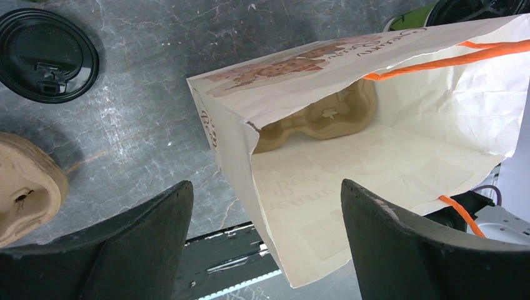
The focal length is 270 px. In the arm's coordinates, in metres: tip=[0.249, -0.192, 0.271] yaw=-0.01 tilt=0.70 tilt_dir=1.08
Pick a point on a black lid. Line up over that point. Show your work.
Black lid: at (49, 53)
Going straight down, the gripper lands at: (201, 118)
Gap right in the image ≈ -0.158 m
Gap up in the image ≈ 0.082 m
Image right, in the arm's axes = (cos(yaw), sin(yaw)) = (cos(-0.01), sin(-0.01)) = (1.000, -0.010)
Image up, in the arm's axes = (-sin(yaw), cos(yaw)) = (0.010, 1.000)
Move = gap right × image right + gap up × image up = -0.158 × (1.000, -0.010) + 0.082 × (0.010, 1.000) = (-0.157, 0.084) m
Goal = tip + move = (0.249, -0.192) + (-0.157, 0.084) = (0.092, -0.108) m
Distance to move = √((-0.157)² + 0.084²) = 0.178 m
Lined up before the move (within 0.02 m)? 0.178 ≥ 0.02, so no
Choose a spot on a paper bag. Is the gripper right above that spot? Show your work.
Paper bag: at (440, 134)
Going straight down, the gripper lands at: (201, 118)
Gap right in the image ≈ 0.206 m
Gap up in the image ≈ 0.001 m
Image right, in the arm's axes = (cos(yaw), sin(yaw)) = (cos(-0.01), sin(-0.01)) = (1.000, -0.010)
Image up, in the arm's axes = (-sin(yaw), cos(yaw)) = (0.010, 1.000)
Move = gap right × image right + gap up × image up = 0.206 × (1.000, -0.010) + 0.001 × (0.010, 1.000) = (0.206, -0.001) m
Goal = tip + move = (0.249, -0.192) + (0.206, -0.001) = (0.455, -0.193) m
Distance to move = √(0.206² + (-0.001)²) = 0.206 m
Lined up (within 0.02 m)? 0.206 ≥ 0.02, so no
